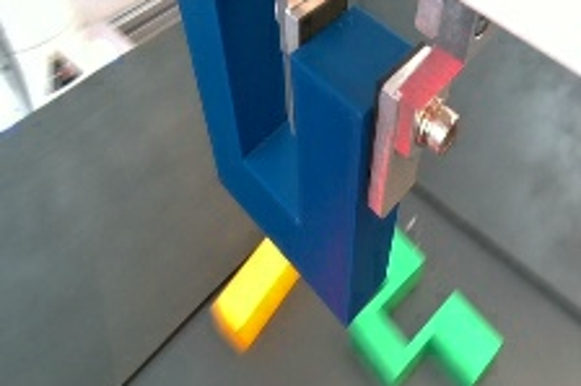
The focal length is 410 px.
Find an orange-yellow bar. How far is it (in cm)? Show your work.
Location: (263, 283)
Endpoints: (234, 280), (273, 309)
Apparent span = √((273 − 234)² + (309 − 280)²) = 49 px
True span ≈ 4.8 cm
Depth = focal length × true span / apparent span = 410 × 4.8 / 49 = 40.2 cm
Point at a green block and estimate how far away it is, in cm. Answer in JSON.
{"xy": [457, 335], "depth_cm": 39.9}
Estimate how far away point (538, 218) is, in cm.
45.5
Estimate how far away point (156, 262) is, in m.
0.423
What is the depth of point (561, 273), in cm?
44.2
